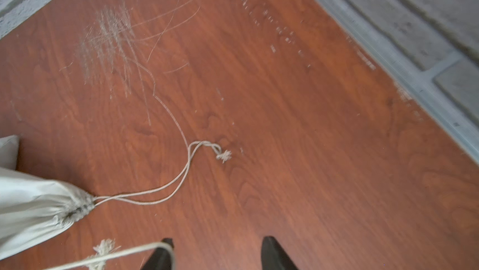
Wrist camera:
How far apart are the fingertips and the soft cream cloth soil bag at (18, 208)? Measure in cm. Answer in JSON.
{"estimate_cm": 29.4}
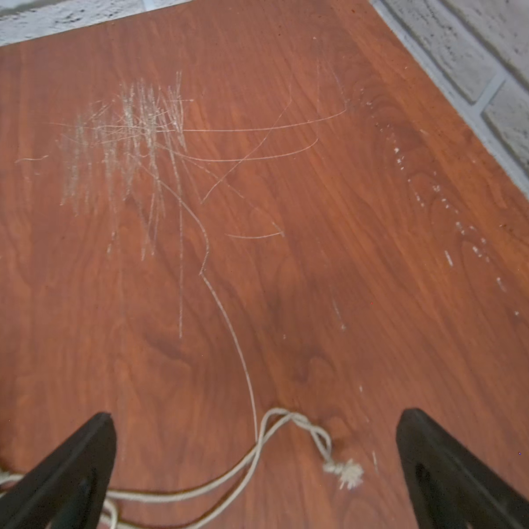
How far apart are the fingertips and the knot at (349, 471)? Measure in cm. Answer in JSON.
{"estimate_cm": 11.0}
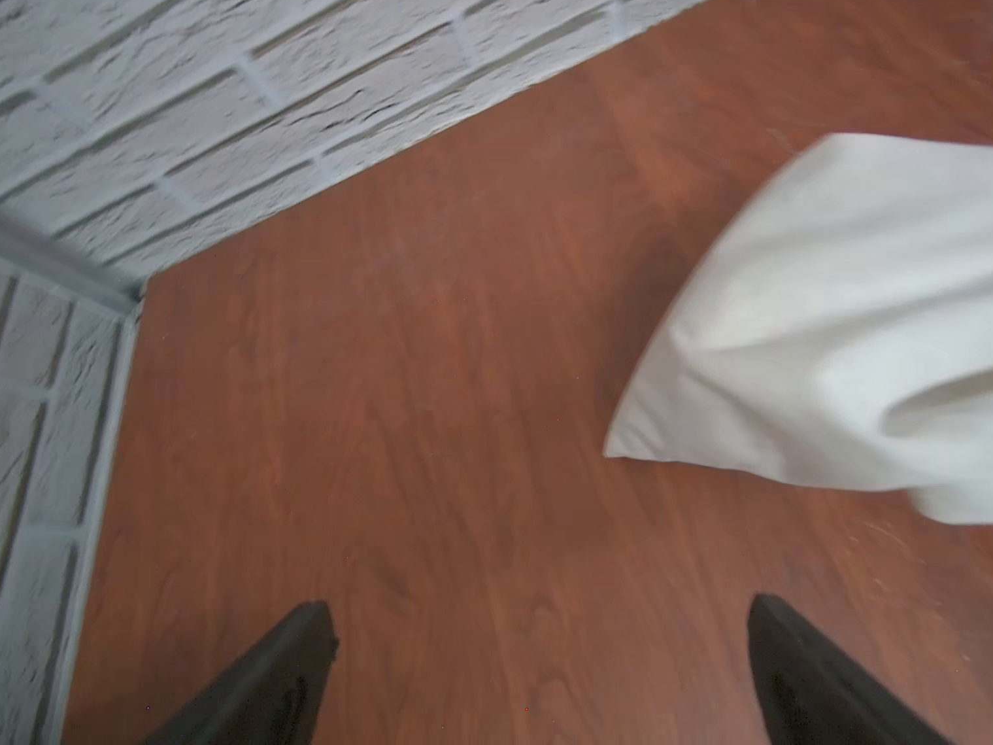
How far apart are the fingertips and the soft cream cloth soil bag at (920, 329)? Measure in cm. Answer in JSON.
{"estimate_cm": 17.1}
